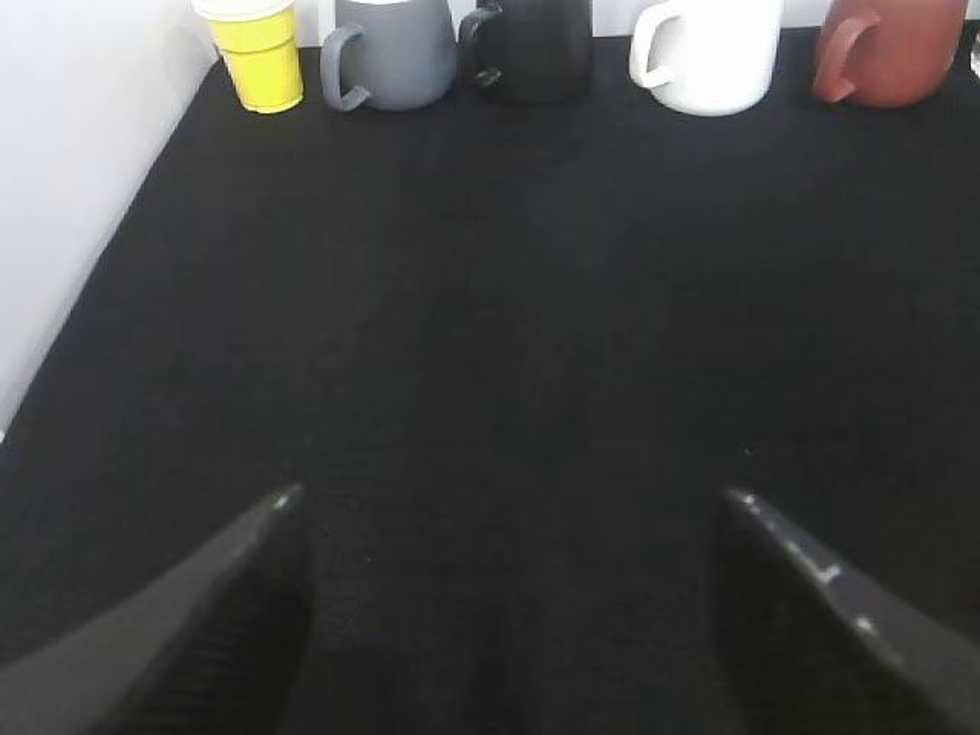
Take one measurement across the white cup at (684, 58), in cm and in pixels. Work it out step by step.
Real size ≈ 9.4 cm
Edges: (631, 58), (774, 58)
Size in the image = 774 − 631 = 143 px
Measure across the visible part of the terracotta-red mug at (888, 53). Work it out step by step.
Real size ≈ 8.9 cm
Edges: (818, 53), (954, 53)
Size in the image = 954 − 818 = 136 px
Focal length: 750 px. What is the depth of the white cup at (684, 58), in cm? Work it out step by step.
Depth = focal length × real size / size in the image = 750 × 9.4 / 143 = 49.3 cm
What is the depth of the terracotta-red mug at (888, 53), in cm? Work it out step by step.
Depth = focal length × real size / size in the image = 750 × 8.9 / 136 = 49.1 cm
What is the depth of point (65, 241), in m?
0.443
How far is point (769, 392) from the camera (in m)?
0.350
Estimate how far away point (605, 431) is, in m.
0.339
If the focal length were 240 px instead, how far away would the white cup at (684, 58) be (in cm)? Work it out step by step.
Depth = focal length × real size / size in the image = 240 × 9.4 / 143 = 15.8 cm
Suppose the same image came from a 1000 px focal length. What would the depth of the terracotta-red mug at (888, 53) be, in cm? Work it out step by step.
Depth = focal length × real size / size in the image = 1000 × 8.9 / 136 = 65.4 cm
